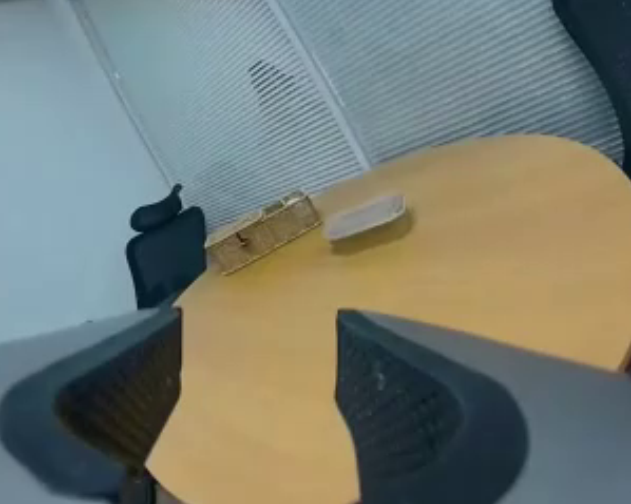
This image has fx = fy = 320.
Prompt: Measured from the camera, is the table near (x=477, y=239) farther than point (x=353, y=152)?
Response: no

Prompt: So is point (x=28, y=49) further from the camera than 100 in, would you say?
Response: no

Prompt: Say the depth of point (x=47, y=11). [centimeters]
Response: 120.4 cm

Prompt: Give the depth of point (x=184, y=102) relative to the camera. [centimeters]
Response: 132.8 cm

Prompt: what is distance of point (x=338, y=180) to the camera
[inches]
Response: 49.1 in

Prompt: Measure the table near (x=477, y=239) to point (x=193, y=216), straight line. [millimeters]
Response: 1205 mm

